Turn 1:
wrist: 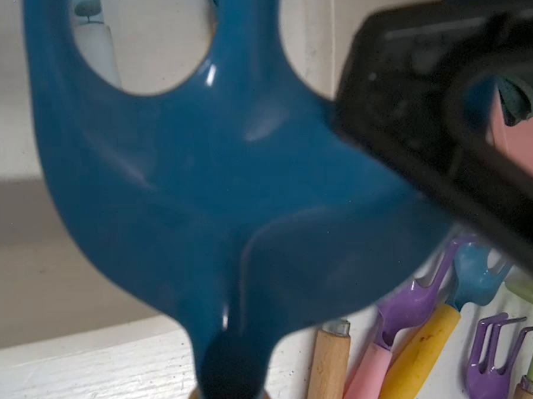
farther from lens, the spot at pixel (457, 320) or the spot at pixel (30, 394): the spot at pixel (457, 320)
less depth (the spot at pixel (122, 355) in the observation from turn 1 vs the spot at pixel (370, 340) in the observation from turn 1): the spot at pixel (122, 355) in the observation from turn 1
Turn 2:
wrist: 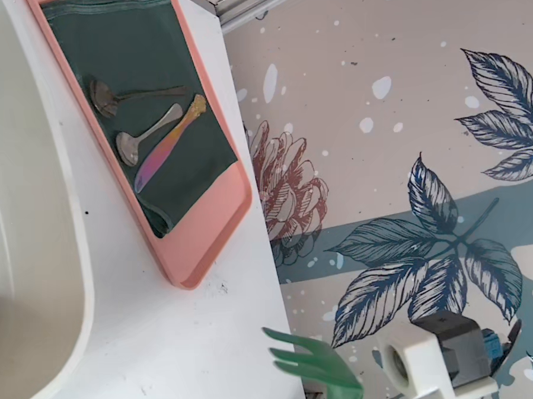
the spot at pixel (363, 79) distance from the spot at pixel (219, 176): 31.9 centimetres
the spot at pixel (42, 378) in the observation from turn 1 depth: 20.3 centimetres
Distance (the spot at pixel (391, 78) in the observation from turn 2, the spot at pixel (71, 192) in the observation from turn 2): 58.7 centimetres
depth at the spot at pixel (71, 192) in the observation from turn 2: 26.0 centimetres
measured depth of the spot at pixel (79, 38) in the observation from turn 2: 39.7 centimetres
